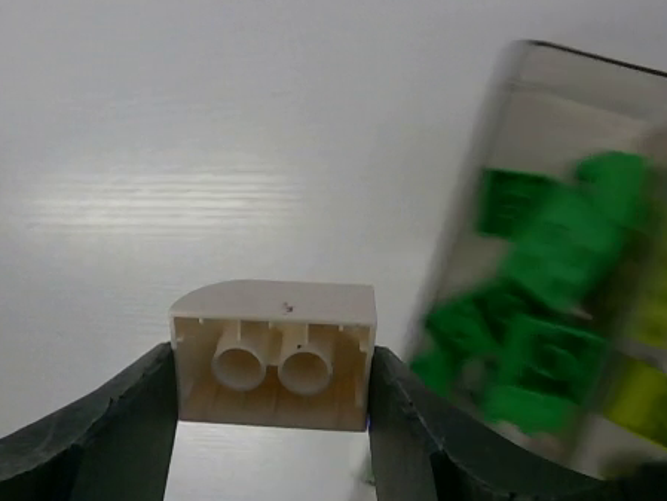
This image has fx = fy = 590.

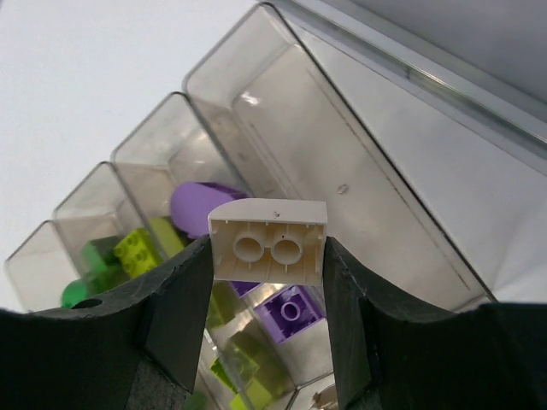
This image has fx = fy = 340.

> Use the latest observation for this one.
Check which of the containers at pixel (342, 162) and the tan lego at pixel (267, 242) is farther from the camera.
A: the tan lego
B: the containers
B
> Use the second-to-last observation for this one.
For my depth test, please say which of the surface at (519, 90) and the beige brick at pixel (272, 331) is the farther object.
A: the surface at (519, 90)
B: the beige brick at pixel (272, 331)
A
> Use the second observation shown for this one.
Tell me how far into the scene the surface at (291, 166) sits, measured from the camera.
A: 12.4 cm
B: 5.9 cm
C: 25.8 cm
C
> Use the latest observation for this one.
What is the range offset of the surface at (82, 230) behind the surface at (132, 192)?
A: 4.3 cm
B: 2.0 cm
A
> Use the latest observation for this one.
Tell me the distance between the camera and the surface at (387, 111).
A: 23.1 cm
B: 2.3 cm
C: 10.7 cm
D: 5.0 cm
A
